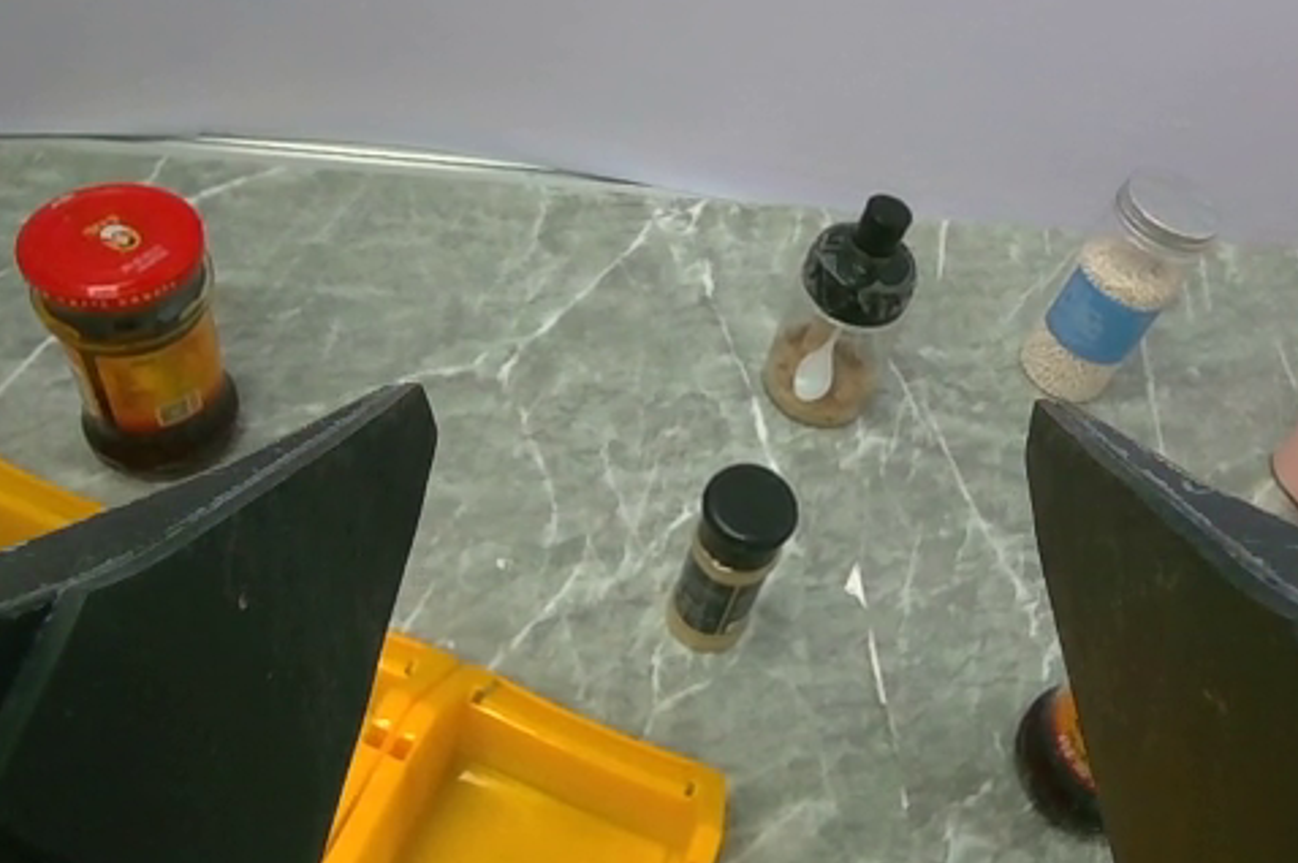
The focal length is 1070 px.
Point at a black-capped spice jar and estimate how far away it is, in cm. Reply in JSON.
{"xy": [729, 557], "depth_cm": 44.3}
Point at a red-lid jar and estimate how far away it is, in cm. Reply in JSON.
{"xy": [128, 327], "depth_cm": 42.1}
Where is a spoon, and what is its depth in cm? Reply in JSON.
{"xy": [816, 370], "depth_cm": 58.6}
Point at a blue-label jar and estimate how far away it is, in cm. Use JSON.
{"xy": [1114, 299], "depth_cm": 61.0}
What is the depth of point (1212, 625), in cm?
8.7
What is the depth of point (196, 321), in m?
0.448
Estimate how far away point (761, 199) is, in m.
0.740
